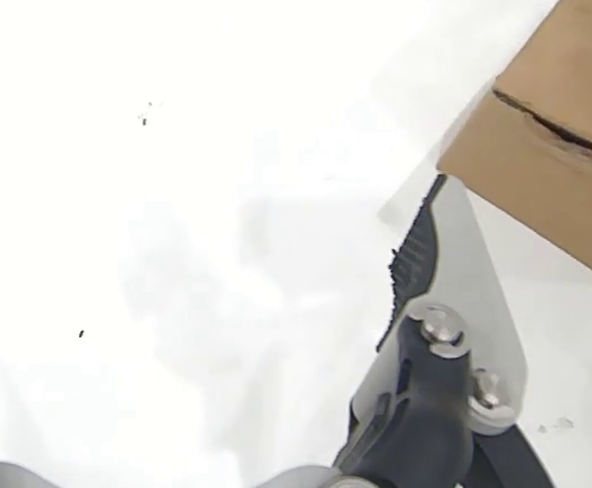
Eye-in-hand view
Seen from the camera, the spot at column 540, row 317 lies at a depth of twenty-five centimetres.
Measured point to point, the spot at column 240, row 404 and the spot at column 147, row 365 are four centimetres apart.
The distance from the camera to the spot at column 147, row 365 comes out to twenty-five centimetres.
